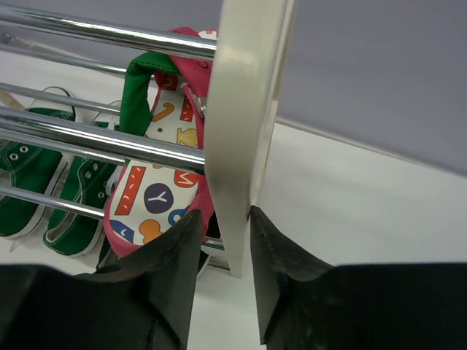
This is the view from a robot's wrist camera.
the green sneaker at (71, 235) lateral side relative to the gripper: left
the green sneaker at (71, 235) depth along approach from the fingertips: 9.8 centimetres
